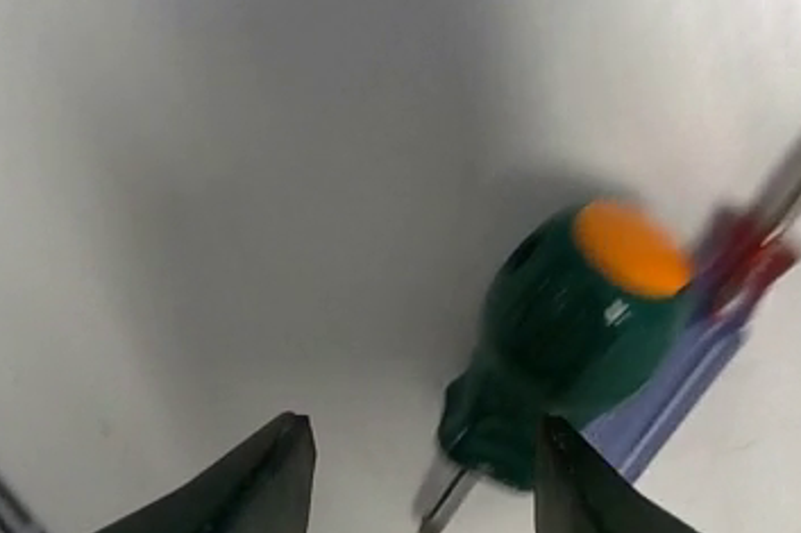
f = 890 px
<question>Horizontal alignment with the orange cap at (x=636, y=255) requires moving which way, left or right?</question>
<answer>Right</answer>
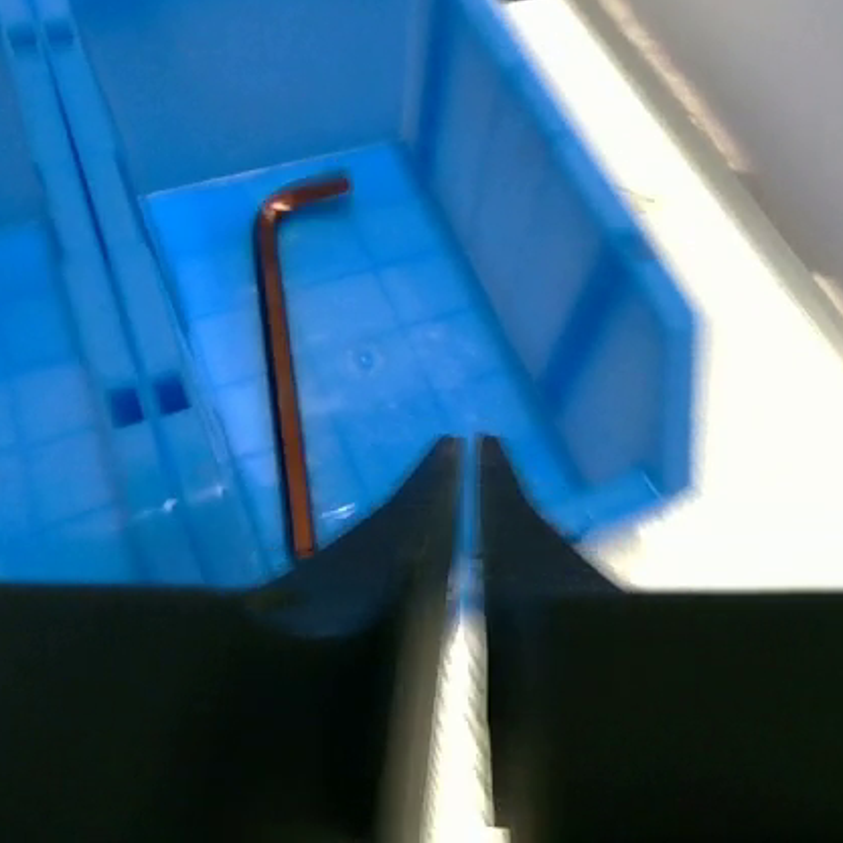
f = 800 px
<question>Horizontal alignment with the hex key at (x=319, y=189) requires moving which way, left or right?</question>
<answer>Left</answer>
